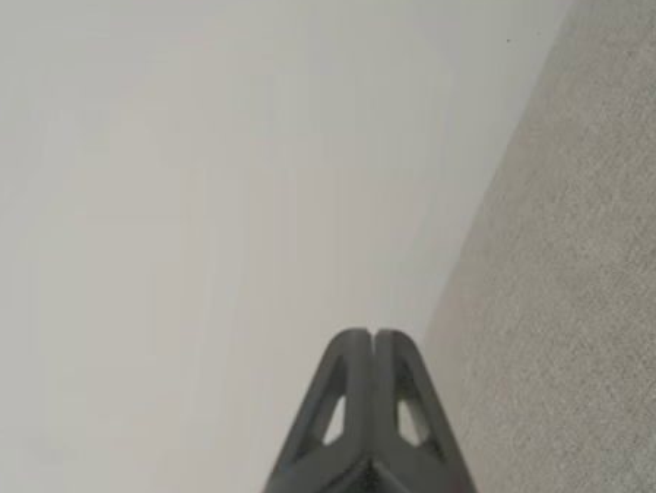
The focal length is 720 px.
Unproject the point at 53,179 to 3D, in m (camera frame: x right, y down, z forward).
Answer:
(-0.220, -0.054, 0.591)

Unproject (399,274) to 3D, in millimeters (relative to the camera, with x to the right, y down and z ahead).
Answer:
(64, 25, 629)

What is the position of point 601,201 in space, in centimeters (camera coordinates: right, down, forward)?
(10.1, -1.6, 26.0)

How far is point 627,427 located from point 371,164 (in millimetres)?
400

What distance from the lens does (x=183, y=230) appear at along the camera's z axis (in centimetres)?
60.6

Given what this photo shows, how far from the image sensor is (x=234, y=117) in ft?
1.891

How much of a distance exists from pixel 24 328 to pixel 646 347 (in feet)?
1.835

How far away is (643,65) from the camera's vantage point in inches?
10.02

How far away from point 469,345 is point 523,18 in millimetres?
341

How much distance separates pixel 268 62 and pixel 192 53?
60 millimetres

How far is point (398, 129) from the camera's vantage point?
58.6 centimetres

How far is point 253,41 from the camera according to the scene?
0.564 metres

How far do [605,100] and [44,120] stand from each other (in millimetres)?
451

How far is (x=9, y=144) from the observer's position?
58.5 centimetres

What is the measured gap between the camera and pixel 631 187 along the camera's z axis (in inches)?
9.54

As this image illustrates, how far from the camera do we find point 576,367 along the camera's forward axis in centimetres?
25.0

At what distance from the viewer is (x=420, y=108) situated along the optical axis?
583 mm

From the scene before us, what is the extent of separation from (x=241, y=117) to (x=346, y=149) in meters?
0.088
